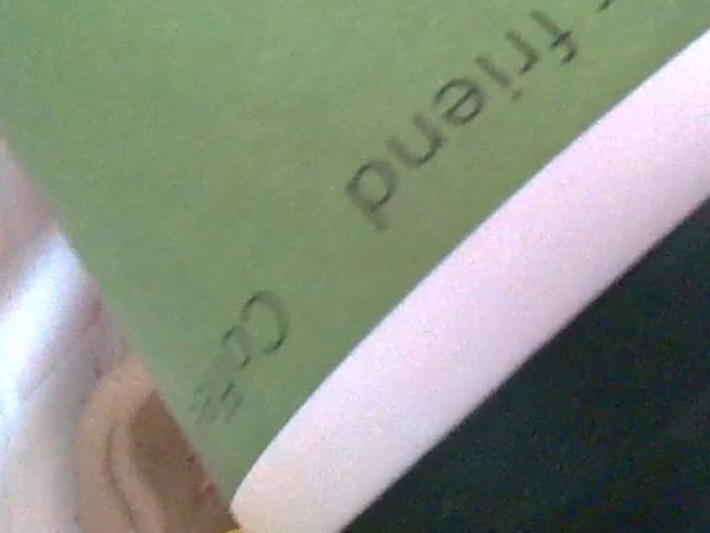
Where along the depth axis is the round black plastic lid at 659,376, counting from the camera? Give it in cm. Format: JSON Answer: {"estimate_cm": 4.6}
Guess how far the point at 253,129 is from the lens. Give it in cm. Format: JSON Answer: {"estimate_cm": 6.3}
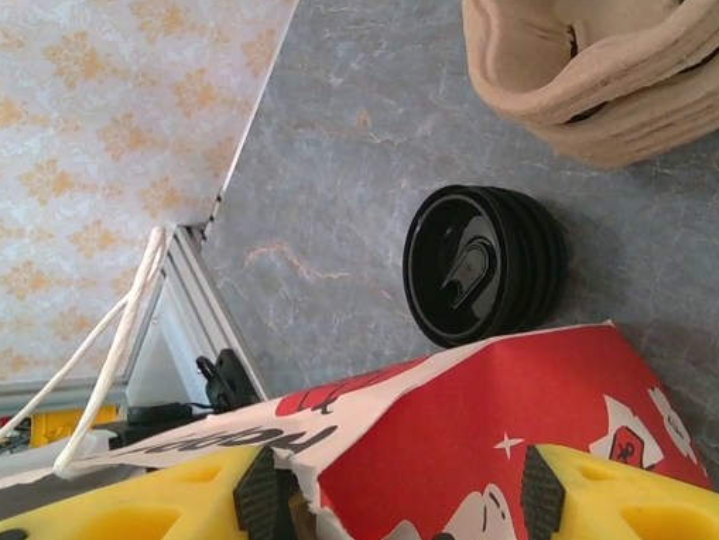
Where along the depth axis is the point at 304,335, counting from the camera? Give it in cm. Format: JSON Answer: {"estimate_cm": 51.4}
Guess how far the pulp cup carriers at 644,41 is from the lens. Give it in cm. Format: JSON Answer: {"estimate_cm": 16.9}
